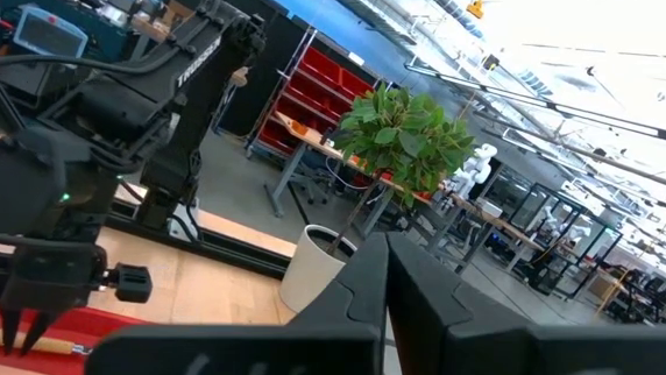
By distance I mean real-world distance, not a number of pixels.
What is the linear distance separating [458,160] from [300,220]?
10.169 ft

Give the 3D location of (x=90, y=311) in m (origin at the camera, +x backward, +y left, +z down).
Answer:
(-0.422, 0.267, 0.136)

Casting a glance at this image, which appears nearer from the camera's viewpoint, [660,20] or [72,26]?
[72,26]

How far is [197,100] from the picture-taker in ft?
1.908

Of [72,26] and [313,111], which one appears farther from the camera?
[313,111]

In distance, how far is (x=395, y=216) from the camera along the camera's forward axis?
4358mm

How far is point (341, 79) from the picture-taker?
387.6cm

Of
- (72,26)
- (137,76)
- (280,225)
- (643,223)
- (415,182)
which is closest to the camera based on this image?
(137,76)

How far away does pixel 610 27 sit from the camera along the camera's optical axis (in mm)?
3829

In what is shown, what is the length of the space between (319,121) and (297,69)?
55.7cm

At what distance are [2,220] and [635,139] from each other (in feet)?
19.225

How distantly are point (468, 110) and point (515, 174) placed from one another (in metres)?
1.089

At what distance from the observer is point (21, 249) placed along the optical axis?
0.940 feet

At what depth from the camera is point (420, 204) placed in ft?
12.369

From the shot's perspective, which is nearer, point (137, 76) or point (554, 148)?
point (137, 76)

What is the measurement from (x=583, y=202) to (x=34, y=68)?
18.838ft

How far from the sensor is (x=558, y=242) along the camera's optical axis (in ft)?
15.638

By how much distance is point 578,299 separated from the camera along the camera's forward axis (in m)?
4.801

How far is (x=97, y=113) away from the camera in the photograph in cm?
31.3

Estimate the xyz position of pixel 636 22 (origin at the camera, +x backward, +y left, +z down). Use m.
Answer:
(-3.572, -2.998, -1.628)

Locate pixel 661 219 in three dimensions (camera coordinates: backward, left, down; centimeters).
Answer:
(-454.9, -411.8, 40.1)

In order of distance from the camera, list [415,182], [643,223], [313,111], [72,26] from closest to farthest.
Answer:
[415,182], [72,26], [313,111], [643,223]

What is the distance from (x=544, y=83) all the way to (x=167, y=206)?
5.470 metres
